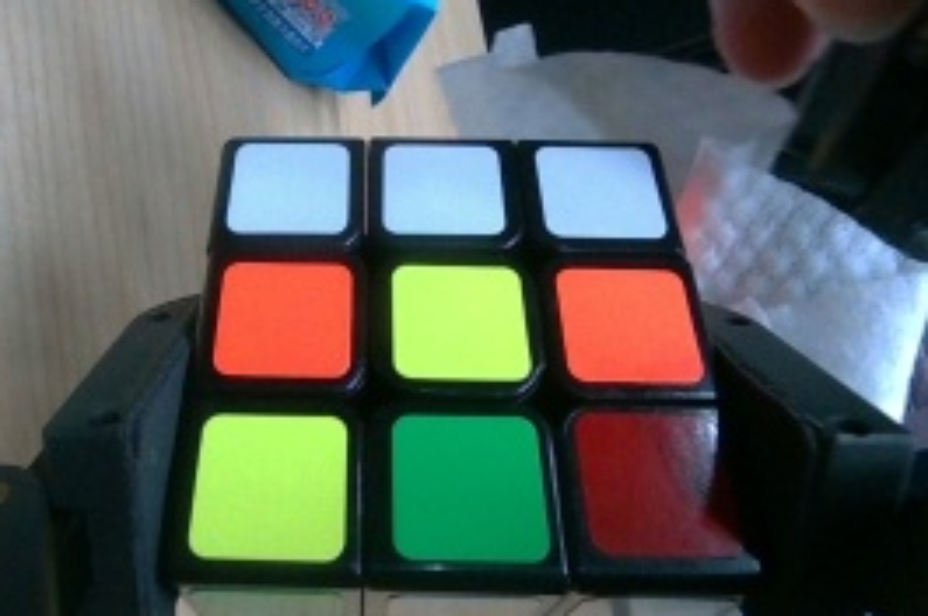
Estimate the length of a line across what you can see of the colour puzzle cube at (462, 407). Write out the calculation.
Real size ~ 6.0 cm
Edges: (187, 401), (715, 414)
Apparent size = sqrt((715 - 187)**2 + (414 - 401)**2) = 528 px
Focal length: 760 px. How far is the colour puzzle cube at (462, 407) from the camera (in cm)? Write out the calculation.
Depth = focal length * real size / apparent size = 760 * 6.0 / 528 = 8.6 cm
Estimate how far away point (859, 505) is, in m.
0.070
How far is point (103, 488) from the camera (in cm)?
7.1
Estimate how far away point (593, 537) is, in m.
0.078
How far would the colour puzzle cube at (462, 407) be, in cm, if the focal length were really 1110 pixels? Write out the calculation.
Depth = focal length * real size / apparent size = 1110 * 6.0 / 528 = 12.6 cm
